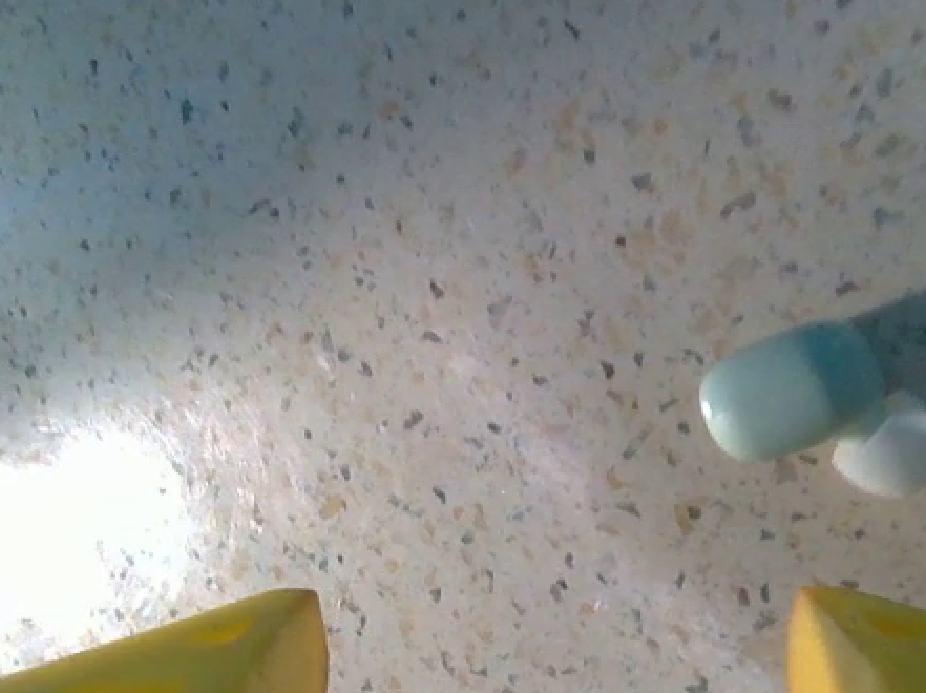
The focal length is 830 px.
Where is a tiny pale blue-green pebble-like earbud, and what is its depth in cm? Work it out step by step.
Location: (780, 395)
Edge pixels: (709, 426), (873, 356)
Span in the image = sqrt((873 - 709)^2 + (426 - 356)^2) = 178 px
Physical span: about 2.2 cm
Depth = focal length * physical span / span in the image = 830 * 2.2 / 178 = 10.3 cm
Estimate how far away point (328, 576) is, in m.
0.15
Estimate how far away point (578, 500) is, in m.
0.12
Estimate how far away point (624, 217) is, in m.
0.12
